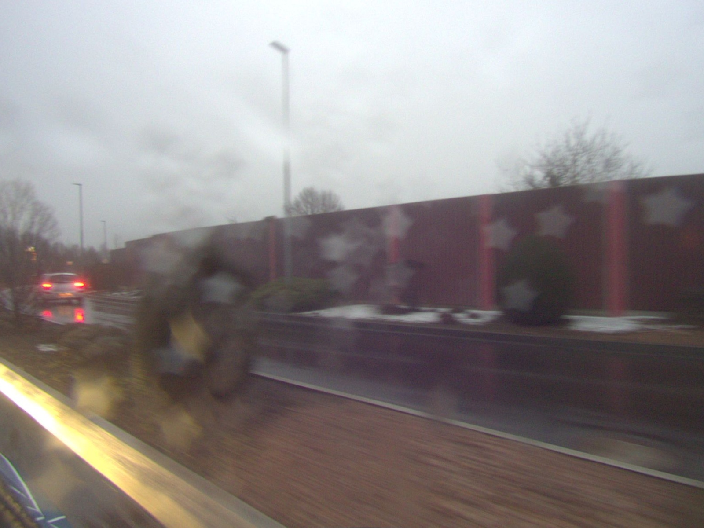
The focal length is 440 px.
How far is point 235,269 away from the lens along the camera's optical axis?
464 centimetres

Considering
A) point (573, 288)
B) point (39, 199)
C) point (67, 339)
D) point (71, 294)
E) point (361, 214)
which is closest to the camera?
point (67, 339)

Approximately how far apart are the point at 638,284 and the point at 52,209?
13.3 meters

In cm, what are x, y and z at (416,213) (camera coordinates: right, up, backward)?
(187, 144, -1270)

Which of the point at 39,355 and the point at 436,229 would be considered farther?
the point at 436,229

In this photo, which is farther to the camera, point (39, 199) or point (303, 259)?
point (303, 259)

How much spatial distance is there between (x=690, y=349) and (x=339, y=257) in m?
8.86

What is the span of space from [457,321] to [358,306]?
12.7ft

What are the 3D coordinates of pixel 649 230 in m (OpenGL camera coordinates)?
(6.31, 0.69, -9.05)

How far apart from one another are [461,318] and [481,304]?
1995 mm

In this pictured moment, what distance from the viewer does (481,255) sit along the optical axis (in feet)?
37.3

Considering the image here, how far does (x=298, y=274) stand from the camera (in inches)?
639

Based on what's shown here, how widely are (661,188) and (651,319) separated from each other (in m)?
2.77

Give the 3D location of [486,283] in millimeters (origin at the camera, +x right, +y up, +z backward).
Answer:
(3535, -498, -11330)

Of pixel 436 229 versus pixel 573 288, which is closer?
pixel 573 288

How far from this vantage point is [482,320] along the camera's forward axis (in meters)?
9.50

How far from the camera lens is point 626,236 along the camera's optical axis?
365 inches

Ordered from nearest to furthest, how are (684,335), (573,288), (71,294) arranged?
(684,335)
(573,288)
(71,294)

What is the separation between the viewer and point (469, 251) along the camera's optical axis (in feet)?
38.0

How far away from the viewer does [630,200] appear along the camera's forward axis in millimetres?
9191

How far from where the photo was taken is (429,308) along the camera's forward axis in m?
11.7

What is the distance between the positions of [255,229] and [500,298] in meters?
10.6

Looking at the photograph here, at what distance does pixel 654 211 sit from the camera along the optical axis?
902 centimetres
